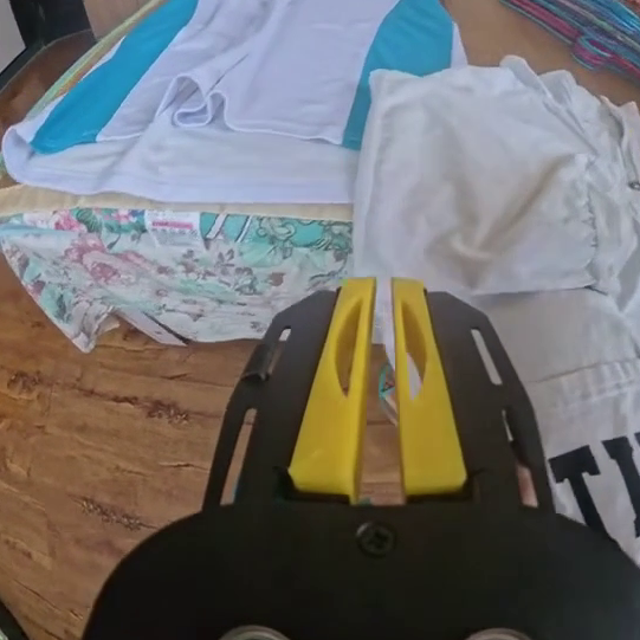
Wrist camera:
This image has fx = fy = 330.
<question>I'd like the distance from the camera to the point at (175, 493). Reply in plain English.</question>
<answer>I'd say 67.3 cm.</answer>
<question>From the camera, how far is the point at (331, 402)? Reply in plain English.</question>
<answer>Roughly 7.9 cm from the viewpoint.</answer>
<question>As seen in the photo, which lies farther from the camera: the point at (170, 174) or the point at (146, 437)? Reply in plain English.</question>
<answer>The point at (146, 437) is the farther one.</answer>
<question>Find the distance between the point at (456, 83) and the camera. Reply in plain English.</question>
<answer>Roughly 27.6 cm.</answer>
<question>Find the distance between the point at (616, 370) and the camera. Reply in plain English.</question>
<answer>Looks like 16.4 cm.</answer>
